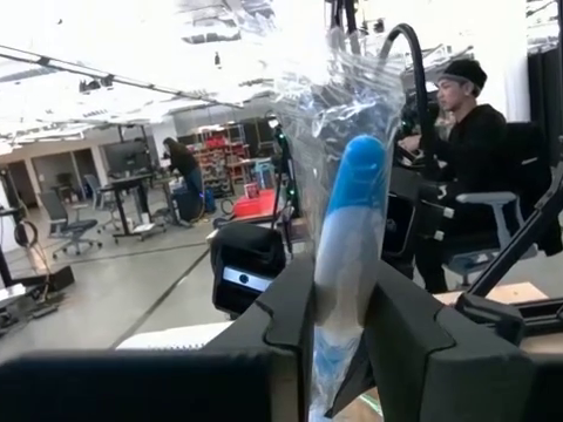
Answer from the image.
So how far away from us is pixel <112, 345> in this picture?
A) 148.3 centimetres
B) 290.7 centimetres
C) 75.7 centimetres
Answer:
B
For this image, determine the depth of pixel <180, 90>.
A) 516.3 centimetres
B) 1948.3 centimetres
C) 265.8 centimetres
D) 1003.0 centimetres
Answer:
A
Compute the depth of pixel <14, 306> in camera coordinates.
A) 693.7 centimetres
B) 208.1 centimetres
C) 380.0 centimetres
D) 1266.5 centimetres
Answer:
C
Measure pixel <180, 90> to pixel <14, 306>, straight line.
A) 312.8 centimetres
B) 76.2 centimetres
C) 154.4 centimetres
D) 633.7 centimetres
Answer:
A
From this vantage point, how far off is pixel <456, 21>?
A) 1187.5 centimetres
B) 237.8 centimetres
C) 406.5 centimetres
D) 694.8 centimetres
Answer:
C
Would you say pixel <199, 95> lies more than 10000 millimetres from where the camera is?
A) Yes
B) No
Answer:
B
